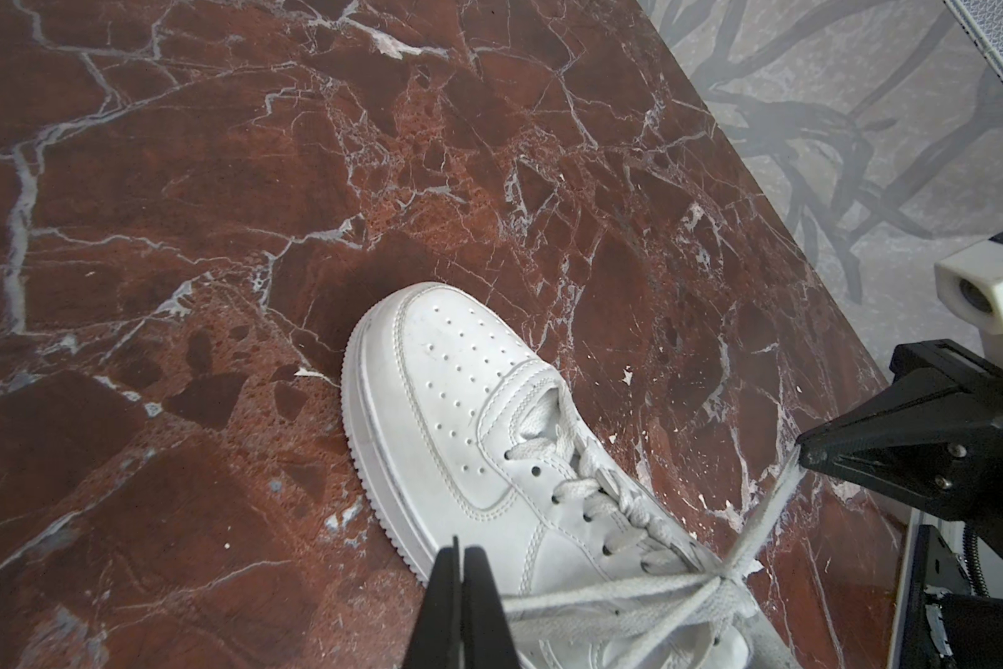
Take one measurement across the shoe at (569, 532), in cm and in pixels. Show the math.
Real size ~ 20.7 cm
Opposite edges: (343, 419), (777, 636)
Size in pixels = sqrt((777 - 343)**2 + (636 - 419)**2) = 485 px
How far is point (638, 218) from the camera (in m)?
0.393
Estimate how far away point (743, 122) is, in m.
0.599
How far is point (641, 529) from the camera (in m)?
0.163
